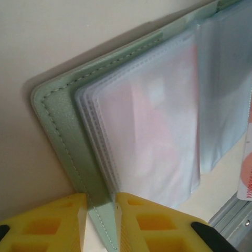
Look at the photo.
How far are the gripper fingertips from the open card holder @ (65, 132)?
About 39 millimeters.

